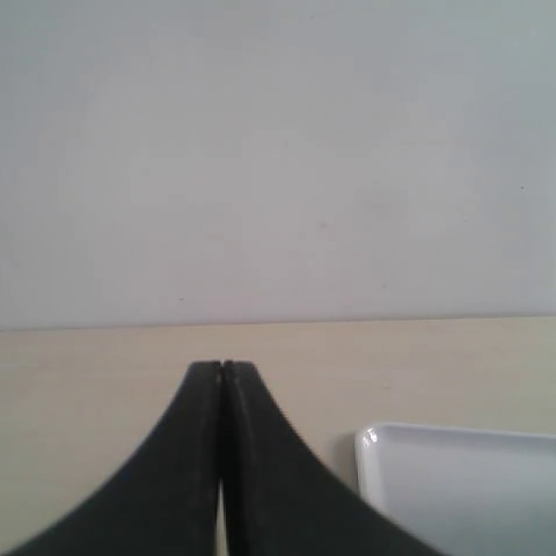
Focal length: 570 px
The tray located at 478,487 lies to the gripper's right.
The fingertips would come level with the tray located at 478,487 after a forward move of 24.4 centimeters.
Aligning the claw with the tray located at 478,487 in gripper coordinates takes 19.2 centimeters to the right and 24.6 centimeters down.
